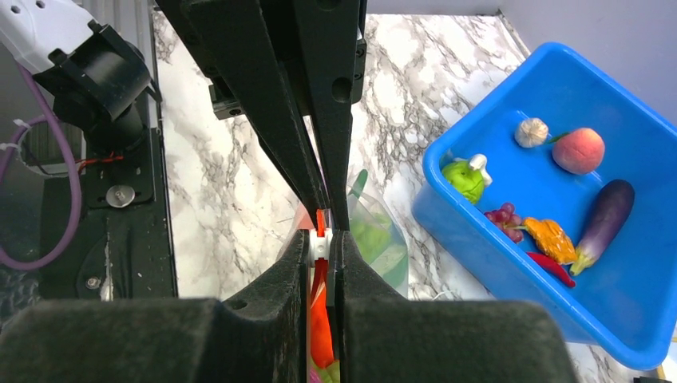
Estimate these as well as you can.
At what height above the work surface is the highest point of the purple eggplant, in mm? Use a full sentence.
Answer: The top of the purple eggplant is 51 mm above the work surface.
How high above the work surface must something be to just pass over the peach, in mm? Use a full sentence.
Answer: The top of the peach is 76 mm above the work surface.
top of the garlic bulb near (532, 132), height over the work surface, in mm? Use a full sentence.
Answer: The top of the garlic bulb near (532, 132) is 53 mm above the work surface.
